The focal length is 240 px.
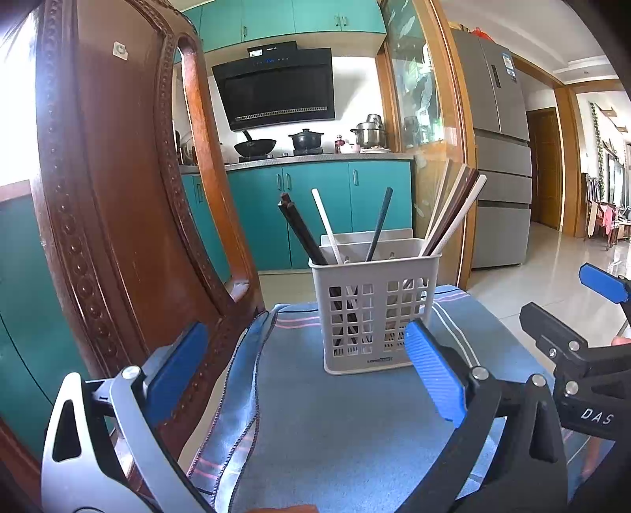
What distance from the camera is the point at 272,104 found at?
1.733 metres

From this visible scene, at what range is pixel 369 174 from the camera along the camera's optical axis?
4.989ft

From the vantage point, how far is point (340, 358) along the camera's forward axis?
29.3cm

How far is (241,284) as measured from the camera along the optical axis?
37.0 cm

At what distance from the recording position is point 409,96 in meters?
1.330

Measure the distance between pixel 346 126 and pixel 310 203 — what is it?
0.902 m

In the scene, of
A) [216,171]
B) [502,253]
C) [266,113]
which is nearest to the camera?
[216,171]

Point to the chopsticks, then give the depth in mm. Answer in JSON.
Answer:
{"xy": [453, 213], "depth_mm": 217}

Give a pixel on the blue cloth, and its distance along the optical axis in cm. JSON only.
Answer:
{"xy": [338, 425], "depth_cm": 21.8}

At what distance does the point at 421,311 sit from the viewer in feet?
0.866

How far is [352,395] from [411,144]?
1.716m

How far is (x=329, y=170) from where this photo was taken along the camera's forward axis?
1526 mm

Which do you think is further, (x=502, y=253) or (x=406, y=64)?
(x=502, y=253)

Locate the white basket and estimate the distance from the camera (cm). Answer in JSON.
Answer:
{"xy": [375, 315], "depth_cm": 26.7}

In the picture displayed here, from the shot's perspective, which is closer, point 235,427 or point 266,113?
point 235,427

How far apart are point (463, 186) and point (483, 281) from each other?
1.630 meters

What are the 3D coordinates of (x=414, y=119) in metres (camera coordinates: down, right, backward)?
(-0.935, 0.758, -1.365)

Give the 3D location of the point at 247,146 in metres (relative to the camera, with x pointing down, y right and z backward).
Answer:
(-0.808, -0.426, -1.642)

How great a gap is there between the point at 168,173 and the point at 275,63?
1847 millimetres

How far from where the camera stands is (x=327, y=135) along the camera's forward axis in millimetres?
1920
